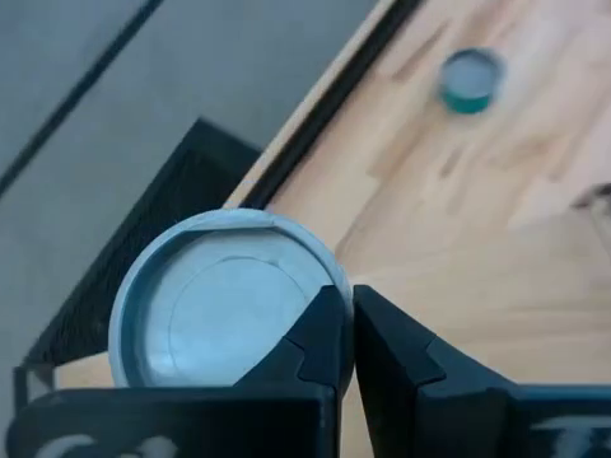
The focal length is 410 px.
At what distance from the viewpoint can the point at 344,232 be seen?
453 millimetres

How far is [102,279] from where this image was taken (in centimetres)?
80.4

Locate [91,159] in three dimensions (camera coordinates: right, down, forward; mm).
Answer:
(-893, -288, 1717)

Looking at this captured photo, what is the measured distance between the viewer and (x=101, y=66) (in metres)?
1.871

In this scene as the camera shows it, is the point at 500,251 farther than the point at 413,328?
Yes

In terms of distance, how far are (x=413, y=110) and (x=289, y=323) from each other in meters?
0.422

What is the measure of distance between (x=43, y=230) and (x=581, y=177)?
1816 mm

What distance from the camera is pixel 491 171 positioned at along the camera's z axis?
17.29 inches

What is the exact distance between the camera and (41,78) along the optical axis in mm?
1924

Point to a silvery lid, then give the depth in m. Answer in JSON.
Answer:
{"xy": [203, 317], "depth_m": 0.115}

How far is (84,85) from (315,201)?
182.2 centimetres

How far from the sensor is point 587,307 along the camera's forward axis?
0.255m

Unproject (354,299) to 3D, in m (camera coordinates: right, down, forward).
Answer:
(0.012, 0.017, 0.097)

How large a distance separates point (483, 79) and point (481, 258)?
255mm

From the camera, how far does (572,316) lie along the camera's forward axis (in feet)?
0.836

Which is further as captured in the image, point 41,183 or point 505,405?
point 41,183

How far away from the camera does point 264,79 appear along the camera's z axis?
65.47 inches

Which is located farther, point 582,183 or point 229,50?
point 229,50
